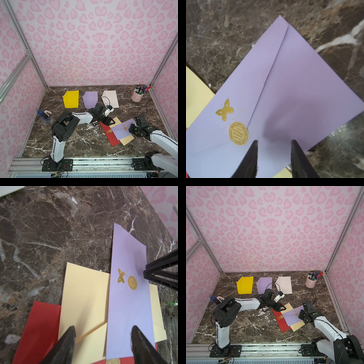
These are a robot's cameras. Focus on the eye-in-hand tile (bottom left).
<question>Lining up with the cream envelope @ [86, 290] — what's the left/right and up/down move for the gripper?</question>
<answer>2.4 cm left and 0.7 cm up, then it's aligned.</answer>
<question>Is the arm lined up on the round gold seal @ [132, 282], give or take 4 cm? Yes or no?</question>
<answer>No</answer>
<question>The purple envelope @ [129, 306] — depth?</question>
<answer>Roughly 17.5 cm.</answer>
<question>What's the depth of the cream envelope @ [86, 290] in this frame?</question>
<answer>I'd estimate 13.8 cm.</answer>
<question>What advance is still needed to bring the fingertips level with the red envelope @ [42, 324]?</question>
<answer>0.8 cm forward.</answer>
<question>aim check on the purple envelope @ [129, 306], tolerance 3.2 cm
Yes or no?</question>
<answer>No</answer>
<question>Forward gap along the approach axis between gripper tips and the round gold seal @ [132, 282]?</question>
<answer>About 10.7 cm along the axis.</answer>
